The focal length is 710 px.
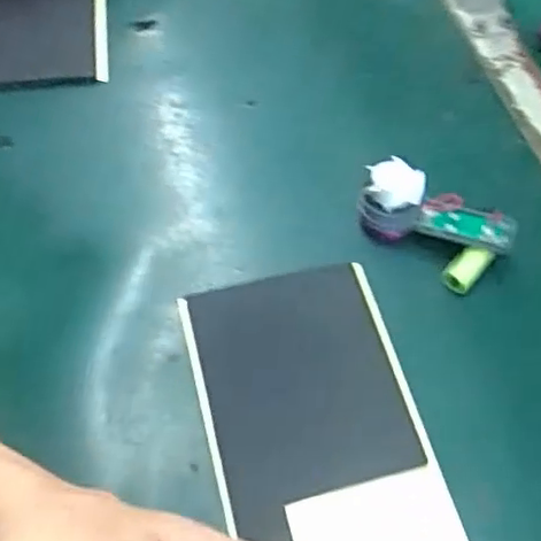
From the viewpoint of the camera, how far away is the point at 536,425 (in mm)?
372

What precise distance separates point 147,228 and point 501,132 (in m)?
0.250

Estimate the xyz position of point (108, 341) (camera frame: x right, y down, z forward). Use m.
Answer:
(-0.088, 0.038, 0.394)

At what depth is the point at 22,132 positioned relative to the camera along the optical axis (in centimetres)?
48.0

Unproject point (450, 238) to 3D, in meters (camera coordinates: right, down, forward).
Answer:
(0.107, -0.019, 0.414)

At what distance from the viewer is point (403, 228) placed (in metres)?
0.418

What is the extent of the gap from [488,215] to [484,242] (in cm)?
1.7

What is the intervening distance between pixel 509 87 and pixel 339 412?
0.938 feet

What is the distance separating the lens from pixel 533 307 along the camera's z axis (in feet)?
1.324

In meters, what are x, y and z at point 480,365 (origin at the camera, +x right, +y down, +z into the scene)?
(0.116, 0.052, 0.388)

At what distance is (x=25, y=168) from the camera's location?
46.6 centimetres

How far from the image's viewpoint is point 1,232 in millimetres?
434

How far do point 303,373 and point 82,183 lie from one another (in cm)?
19.5

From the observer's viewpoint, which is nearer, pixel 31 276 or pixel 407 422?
pixel 407 422

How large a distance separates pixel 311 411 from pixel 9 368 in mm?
166

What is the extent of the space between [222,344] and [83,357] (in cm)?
7.5

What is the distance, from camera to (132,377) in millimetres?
384

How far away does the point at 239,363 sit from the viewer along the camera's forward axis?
15.12 inches

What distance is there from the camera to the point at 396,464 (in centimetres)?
35.7

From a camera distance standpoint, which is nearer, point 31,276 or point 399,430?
point 399,430

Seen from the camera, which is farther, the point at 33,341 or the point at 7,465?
the point at 33,341

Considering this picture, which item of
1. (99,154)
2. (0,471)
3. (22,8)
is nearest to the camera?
(0,471)

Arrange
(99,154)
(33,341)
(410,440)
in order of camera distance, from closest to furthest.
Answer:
(410,440) < (33,341) < (99,154)
